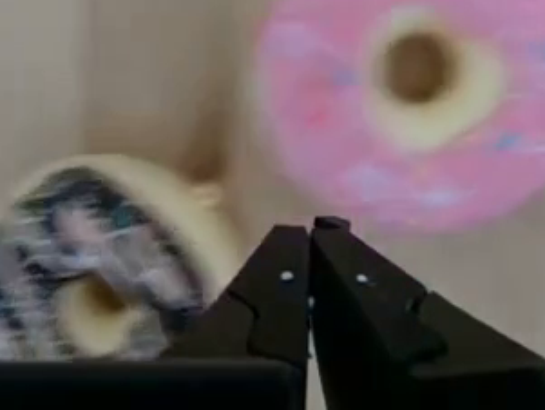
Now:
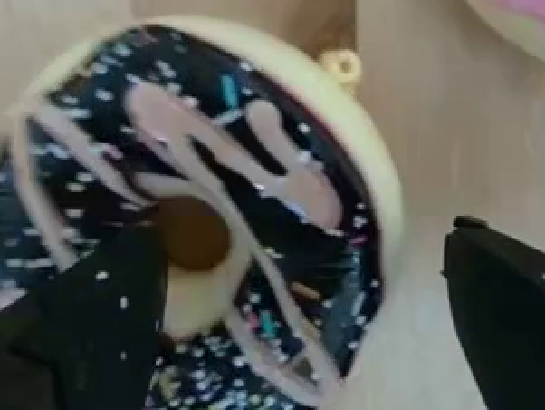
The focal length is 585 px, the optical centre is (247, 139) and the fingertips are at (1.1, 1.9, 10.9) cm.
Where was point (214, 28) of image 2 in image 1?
[125, 169]
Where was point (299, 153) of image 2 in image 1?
[160, 257]
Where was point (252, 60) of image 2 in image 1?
[143, 197]
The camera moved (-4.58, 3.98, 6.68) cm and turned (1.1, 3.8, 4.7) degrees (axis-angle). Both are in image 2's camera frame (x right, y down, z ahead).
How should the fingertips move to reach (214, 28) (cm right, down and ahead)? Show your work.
In image 1: (125, 169)
Lens distortion: small
Without the rotation = (125, 169) rotated by (-1.1, -3.8, -4.7) degrees = (87, 193)
Disparity in y = 193 − 28 = 165 px
Pixels from centre = 193 − 139 = 54 px
Depth = (focal length × move down − pixels from centre × move ahead) / disparity = (585 × 3.98 − 54 × 6.68) / 165 = (2328.3 − 360.72) / 165 = 1967.58 / 165 = 11.9 cm
Right of the camera = (x − centre x) × depth / focal length = (214 − 247) × 11.9 / 585 = -0.7 cm
Down from the camera = (y − centre y) × depth / focal length = (28 − 139) × 11.9 / 585 = -2.3 cm
Offset = (right, down, depth) − fingertips = (-0.7, -2.3, 11.9) − (1.1, 1.9, 10.9) = (-1.8, -4.2, 1.0) cm
Between the fingers? no
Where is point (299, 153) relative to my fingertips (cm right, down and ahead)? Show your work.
In image 1: (160, 257)
Lens distortion: small
Without the rotation = (160, 257) rotated by (-1.1, -3.8, -4.7) degrees = (130, 279)
Disparity in x = 130 − 299 = -169 px
Pixels from centre = 130 − 247 = -117 px
Depth = (focal length × move right − pixels from centre × move ahead) / disparity = (585 × (-4.58) − (-117) × 6.68) / (-169) = (-2679.3 − (-781.56)) / (-169) = -1897.74 / (-169) = 11.2 cm
Right of the camera = (x − centre x) × depth / focal length = (299 − 247) × 11.2 / 585 = 1.0 cm
Down from the camera = (y − centre y) × depth / focal length = (153 − 139) × 11.2 / 585 = 0.3 cm
Offset = (right, down, depth) − fingertips = (1.0, 0.3, 11.2) − (1.1, 1.9, 10.9) = (-0.1, -1.6, 0.3) cm
Between the fingers? maybe
